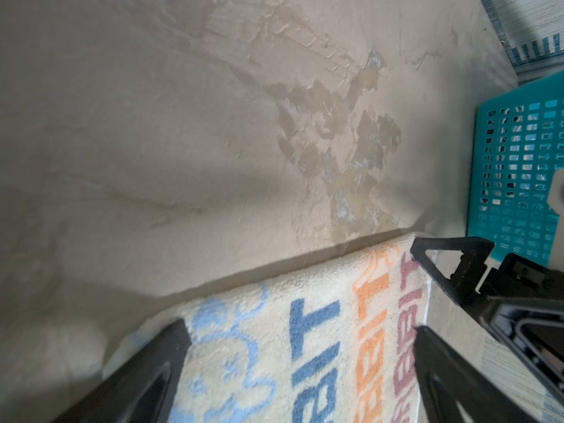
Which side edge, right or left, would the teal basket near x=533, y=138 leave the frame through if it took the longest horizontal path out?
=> Left.
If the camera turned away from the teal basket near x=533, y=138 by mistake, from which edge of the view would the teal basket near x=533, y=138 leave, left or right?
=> Right.
